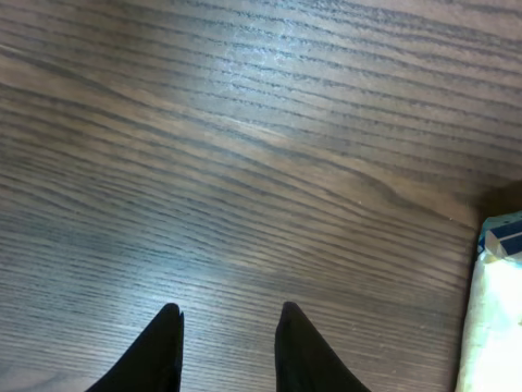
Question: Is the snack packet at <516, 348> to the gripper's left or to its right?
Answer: The snack packet at <516, 348>? right.

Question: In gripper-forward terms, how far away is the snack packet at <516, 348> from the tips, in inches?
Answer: 3.1 inches along the approach axis.

